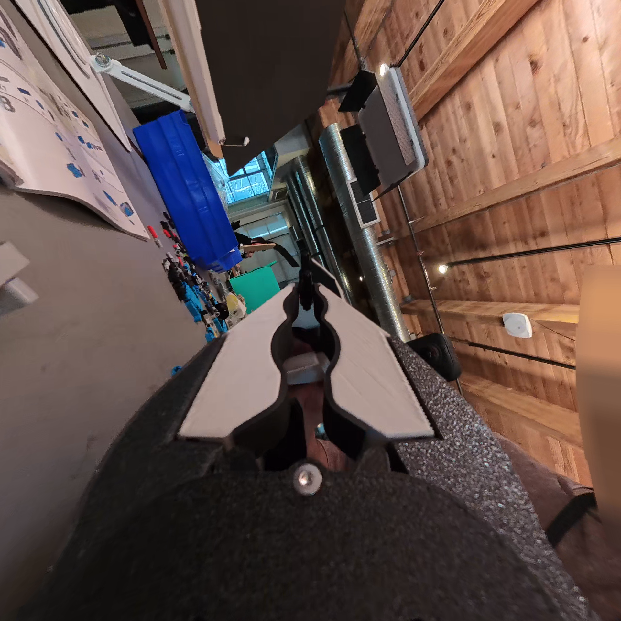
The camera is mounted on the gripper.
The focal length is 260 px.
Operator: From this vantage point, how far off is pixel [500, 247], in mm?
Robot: around 2843 millimeters
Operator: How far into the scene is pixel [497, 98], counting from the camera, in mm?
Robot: around 2333 millimeters
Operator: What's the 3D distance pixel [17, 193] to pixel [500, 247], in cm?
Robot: around 356.2 centimeters
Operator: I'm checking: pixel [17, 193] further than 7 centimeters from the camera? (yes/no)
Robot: yes
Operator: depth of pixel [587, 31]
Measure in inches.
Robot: around 67.9 inches
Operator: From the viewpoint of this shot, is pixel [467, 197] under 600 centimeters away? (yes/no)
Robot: yes
